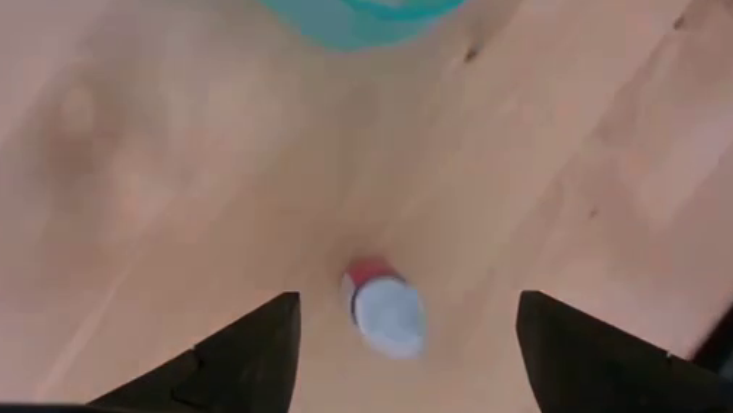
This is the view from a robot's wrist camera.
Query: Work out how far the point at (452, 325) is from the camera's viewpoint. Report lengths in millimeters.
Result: 164 mm.
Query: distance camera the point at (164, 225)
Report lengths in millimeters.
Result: 140 mm.
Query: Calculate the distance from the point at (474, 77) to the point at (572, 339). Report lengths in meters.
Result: 0.103 m.
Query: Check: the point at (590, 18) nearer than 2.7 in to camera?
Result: No.
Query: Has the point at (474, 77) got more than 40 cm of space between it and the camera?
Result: No.
